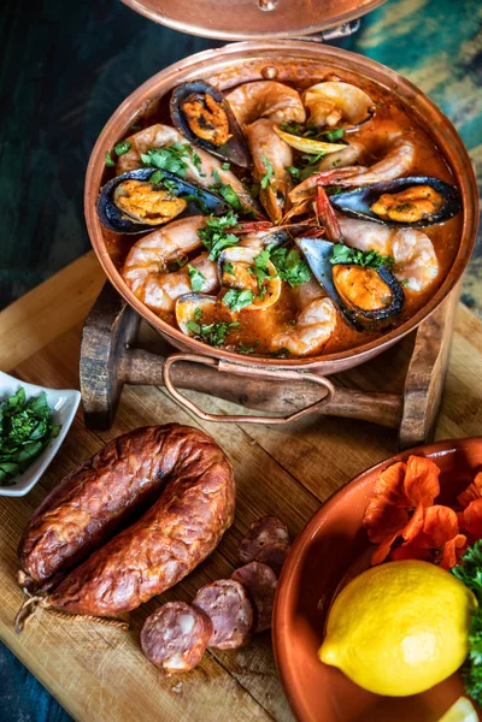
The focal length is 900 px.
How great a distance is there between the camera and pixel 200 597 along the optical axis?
2.44 m

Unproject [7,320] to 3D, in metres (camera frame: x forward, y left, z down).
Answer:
(3.04, 0.79, -0.14)

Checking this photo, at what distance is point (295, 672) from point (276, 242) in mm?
1188

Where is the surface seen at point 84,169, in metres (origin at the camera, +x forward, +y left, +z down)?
(3.77, 0.66, -0.81)

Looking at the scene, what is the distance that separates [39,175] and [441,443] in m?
2.23

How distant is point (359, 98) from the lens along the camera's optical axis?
2.81 m

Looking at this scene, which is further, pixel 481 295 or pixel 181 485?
pixel 481 295

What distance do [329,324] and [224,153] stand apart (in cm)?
69

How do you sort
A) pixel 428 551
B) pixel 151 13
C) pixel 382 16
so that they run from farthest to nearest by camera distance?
1. pixel 382 16
2. pixel 151 13
3. pixel 428 551

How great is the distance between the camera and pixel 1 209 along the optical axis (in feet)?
12.3

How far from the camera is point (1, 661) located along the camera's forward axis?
9.18 feet

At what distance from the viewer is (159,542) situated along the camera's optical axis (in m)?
2.38

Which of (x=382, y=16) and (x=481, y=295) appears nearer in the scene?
(x=481, y=295)

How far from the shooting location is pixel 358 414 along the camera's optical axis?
2.70 metres

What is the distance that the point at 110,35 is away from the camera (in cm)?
398

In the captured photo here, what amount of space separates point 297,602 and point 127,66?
2615 mm

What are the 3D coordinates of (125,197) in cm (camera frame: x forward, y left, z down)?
(264, 34, -48)

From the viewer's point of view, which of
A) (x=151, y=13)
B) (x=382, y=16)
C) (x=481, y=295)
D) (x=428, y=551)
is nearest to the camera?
(x=428, y=551)

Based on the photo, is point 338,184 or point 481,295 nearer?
point 338,184

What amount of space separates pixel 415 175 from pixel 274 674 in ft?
4.91

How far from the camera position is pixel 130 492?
2516 millimetres

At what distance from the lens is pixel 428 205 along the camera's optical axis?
260 cm

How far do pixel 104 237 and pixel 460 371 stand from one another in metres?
1.22
